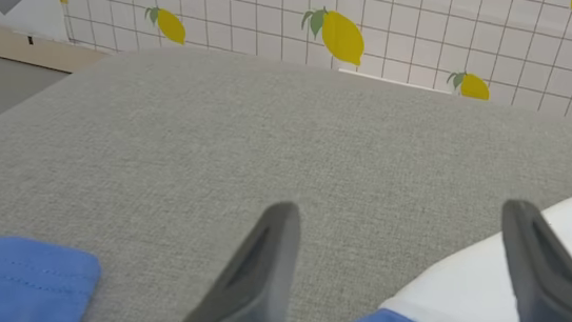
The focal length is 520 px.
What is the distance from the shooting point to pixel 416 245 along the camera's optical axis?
9.62 inches

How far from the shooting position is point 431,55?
0.898 metres

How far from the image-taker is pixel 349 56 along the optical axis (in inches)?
37.48

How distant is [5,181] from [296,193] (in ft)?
0.508

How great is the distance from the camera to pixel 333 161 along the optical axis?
307 millimetres

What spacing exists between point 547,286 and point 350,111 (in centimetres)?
29.7

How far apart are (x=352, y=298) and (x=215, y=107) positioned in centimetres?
19.2

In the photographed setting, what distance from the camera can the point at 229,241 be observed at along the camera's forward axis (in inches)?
9.89

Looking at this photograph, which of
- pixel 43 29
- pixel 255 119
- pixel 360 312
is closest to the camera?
pixel 360 312

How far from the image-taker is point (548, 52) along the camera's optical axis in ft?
2.697

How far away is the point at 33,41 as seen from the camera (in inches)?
46.33

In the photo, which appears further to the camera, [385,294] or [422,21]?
[422,21]

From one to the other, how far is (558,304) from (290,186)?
0.708 ft

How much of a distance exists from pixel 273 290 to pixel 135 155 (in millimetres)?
243

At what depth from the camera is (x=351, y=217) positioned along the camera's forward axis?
263mm

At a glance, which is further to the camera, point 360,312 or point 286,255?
point 360,312

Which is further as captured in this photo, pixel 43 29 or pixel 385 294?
pixel 43 29

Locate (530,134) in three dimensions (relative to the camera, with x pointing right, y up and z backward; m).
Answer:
(0.174, 0.020, -0.346)

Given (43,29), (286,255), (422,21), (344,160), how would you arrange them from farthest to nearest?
(43,29) > (422,21) > (344,160) > (286,255)

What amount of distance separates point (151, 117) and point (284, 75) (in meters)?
0.121

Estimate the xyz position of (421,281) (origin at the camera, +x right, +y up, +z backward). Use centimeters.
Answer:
(5.5, -4.9, -20.3)

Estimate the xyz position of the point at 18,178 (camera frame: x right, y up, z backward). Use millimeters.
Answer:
(-142, -10, -304)

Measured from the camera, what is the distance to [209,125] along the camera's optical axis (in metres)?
0.345
